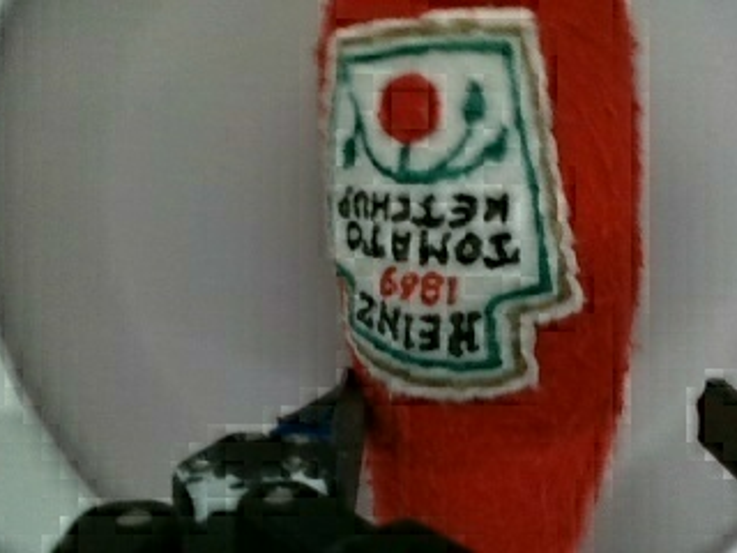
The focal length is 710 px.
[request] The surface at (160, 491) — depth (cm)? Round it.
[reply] 18cm.
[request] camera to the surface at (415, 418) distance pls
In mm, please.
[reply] 144mm.
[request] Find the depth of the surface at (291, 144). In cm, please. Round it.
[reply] 18cm.
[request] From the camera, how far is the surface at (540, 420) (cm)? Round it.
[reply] 14cm.
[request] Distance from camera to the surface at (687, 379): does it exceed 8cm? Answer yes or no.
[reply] Yes.
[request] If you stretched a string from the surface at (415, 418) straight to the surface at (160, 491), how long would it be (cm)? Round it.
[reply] 7cm.
